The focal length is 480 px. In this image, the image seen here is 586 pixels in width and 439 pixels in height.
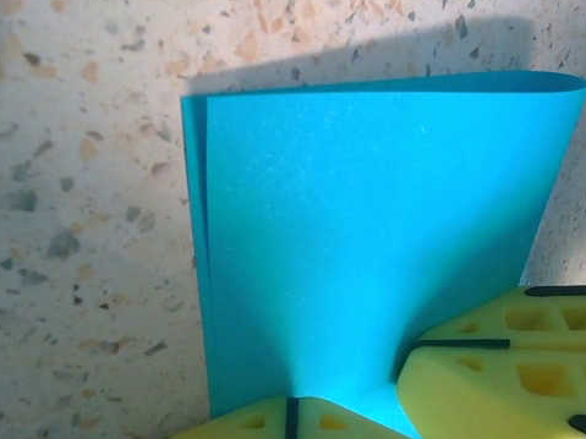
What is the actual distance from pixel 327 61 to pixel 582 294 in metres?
0.093

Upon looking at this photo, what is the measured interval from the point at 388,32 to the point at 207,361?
0.207 feet

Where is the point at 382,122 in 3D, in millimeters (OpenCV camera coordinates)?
(15, -16, 81)

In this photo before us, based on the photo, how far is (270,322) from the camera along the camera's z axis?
0.081 m

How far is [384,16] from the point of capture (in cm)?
8.2

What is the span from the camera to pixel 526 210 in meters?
0.118

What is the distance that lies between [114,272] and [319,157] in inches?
1.40

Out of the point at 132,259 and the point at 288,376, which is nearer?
the point at 132,259

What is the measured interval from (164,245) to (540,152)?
8.8 cm

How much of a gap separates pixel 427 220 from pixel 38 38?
0.075 meters

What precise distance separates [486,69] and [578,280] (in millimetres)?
125

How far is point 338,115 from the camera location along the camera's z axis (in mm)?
76

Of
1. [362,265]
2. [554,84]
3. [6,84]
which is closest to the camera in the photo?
[6,84]

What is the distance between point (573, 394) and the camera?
90mm

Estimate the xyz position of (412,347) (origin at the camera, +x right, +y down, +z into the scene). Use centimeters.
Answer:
(2.9, 3.1, 11.2)

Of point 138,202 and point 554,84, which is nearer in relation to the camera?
point 138,202

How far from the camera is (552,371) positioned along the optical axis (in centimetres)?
9.8

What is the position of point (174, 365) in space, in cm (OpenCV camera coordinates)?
(-1.8, 2.2, 7.2)

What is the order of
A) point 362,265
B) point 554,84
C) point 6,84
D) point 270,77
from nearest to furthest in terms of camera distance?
1. point 6,84
2. point 270,77
3. point 362,265
4. point 554,84

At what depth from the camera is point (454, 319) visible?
4.66 inches

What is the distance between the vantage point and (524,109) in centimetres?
10.0

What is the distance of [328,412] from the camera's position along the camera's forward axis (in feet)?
0.263

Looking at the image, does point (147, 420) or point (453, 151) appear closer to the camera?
point (147, 420)
